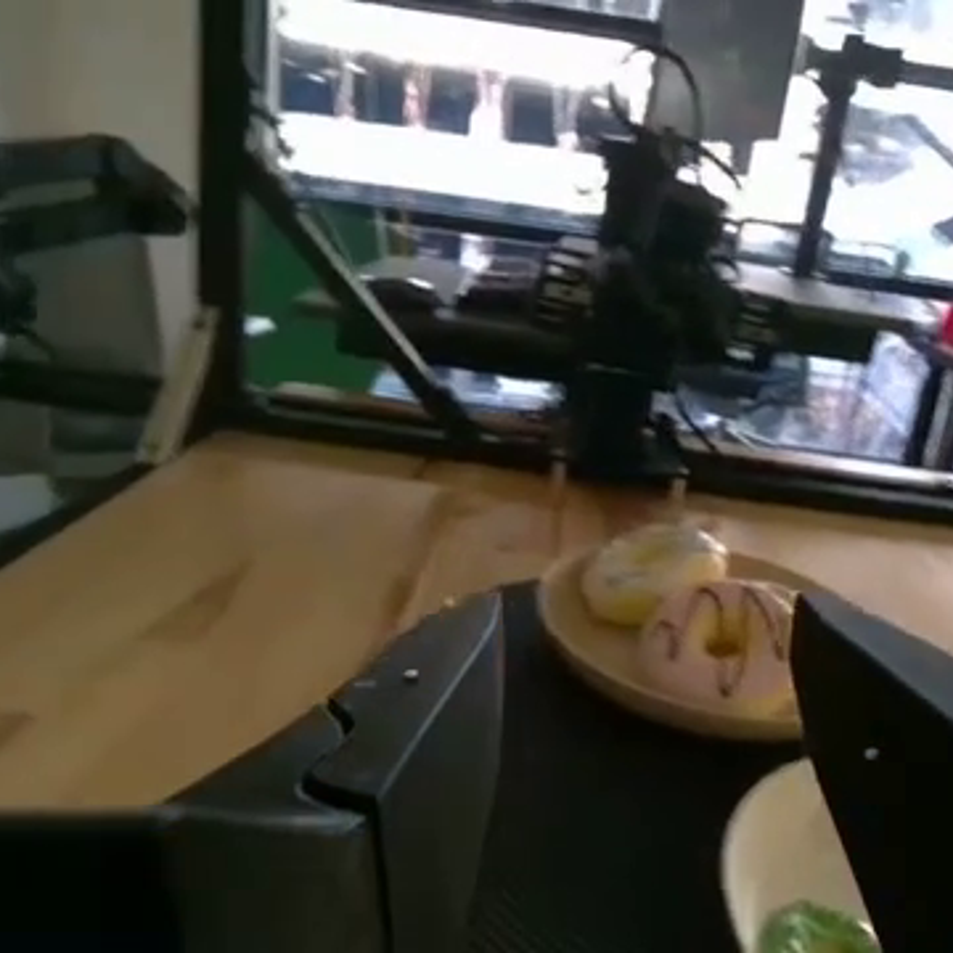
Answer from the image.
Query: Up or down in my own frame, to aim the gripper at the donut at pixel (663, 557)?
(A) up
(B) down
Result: B
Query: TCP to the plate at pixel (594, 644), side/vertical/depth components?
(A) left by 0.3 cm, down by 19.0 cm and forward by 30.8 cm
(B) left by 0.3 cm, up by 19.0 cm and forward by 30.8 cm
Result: A
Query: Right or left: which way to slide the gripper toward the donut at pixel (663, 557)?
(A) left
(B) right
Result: B
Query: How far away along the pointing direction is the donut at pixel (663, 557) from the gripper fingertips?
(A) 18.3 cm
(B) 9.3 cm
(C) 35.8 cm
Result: C
